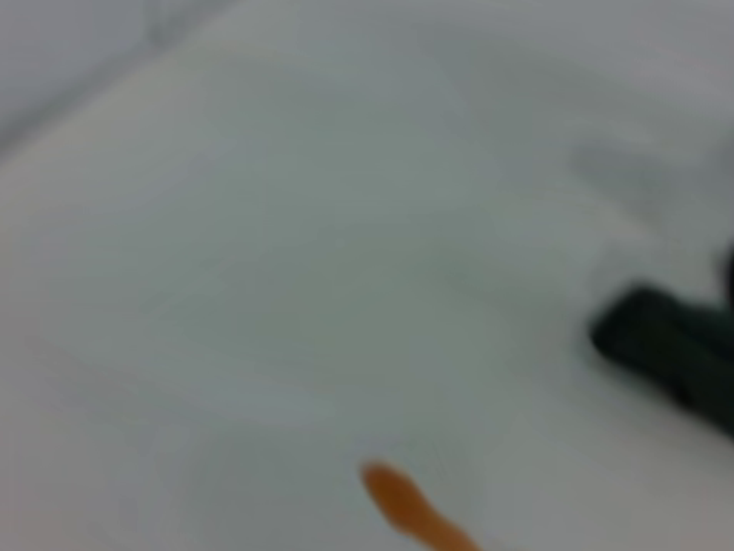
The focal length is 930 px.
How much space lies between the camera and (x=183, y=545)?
31.5 cm

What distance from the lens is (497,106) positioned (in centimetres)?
58.8

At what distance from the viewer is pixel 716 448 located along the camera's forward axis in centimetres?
39.3

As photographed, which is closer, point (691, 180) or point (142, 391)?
point (142, 391)

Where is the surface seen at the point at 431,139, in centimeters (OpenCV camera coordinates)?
(3.7, -7.8, 54.7)

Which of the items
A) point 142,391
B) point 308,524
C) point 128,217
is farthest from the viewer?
point 128,217

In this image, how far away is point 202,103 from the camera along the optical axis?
21.10 inches

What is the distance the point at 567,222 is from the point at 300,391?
19.7 centimetres

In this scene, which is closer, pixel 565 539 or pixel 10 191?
pixel 565 539

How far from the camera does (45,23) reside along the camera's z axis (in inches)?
17.47

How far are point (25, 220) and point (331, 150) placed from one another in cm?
17.1

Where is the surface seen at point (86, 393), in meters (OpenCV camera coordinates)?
(-0.109, 0.046, 0.360)

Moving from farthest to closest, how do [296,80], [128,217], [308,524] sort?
[296,80] > [128,217] > [308,524]

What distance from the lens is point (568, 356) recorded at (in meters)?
0.42

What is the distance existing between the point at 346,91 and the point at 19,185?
20.9 cm

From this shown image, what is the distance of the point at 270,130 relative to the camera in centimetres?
52.6

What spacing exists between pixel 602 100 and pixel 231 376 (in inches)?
13.68

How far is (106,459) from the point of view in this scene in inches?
13.28

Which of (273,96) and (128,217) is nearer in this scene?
(128,217)

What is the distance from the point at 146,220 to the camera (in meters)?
0.45

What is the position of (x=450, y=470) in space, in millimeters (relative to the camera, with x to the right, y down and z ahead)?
(32, 75, 360)

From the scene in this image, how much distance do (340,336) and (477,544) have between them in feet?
0.37

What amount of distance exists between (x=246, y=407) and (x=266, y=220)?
12.4 cm
